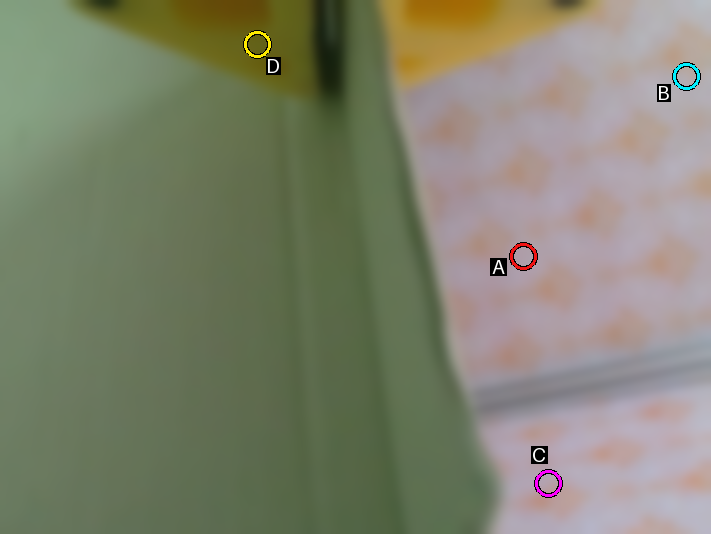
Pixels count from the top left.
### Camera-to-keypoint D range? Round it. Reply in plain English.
Looking through the camera, keypoint D is about 7cm away.

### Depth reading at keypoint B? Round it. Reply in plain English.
Measured from the camera, keypoint B is 64cm away.

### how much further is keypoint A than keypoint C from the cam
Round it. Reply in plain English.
From the viewpoint, keypoint A is farther than keypoint C by approximately 17cm.

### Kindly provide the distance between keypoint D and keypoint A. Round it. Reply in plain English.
Keypoint D and keypoint A are 67cm apart.

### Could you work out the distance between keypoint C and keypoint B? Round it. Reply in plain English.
From keypoint C to keypoint B it is 45cm.

